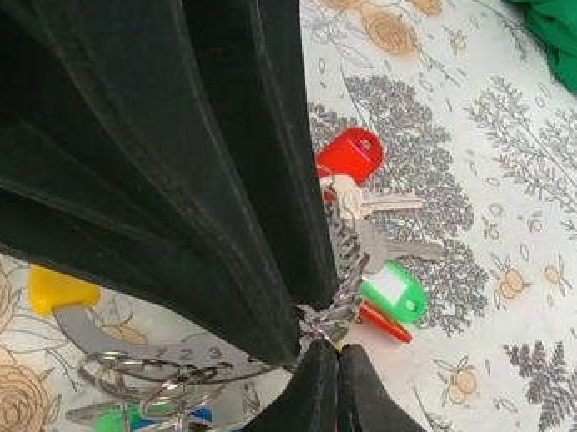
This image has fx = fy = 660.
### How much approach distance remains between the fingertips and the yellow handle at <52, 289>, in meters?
0.050 m.

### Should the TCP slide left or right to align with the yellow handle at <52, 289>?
Left.

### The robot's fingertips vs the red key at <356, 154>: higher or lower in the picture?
Lower.

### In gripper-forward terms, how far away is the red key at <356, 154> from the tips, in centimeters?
14.3 cm.

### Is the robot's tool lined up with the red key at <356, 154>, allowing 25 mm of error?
No.

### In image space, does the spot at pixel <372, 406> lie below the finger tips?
Yes.

